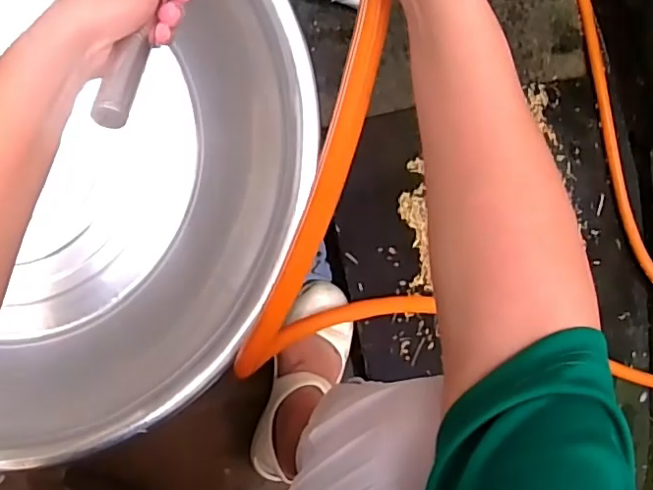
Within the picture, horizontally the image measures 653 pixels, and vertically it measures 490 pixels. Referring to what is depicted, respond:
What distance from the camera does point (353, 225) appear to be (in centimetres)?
75.0

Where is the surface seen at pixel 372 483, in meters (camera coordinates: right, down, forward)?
(0.031, 0.133, 0.329)

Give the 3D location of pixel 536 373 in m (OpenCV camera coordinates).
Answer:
(0.101, 0.056, 0.268)

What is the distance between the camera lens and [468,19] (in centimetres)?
30.4

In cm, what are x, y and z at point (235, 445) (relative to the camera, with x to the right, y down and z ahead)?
(-11.1, 26.0, 75.2)

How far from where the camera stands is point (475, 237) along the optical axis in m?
0.302

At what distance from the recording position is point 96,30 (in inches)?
12.05

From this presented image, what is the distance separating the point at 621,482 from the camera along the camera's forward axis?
9.44 inches

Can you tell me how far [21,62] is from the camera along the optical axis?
0.912 feet

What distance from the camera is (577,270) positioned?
11.44 inches

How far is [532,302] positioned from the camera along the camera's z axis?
0.286 m

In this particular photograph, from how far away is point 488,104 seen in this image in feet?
0.985
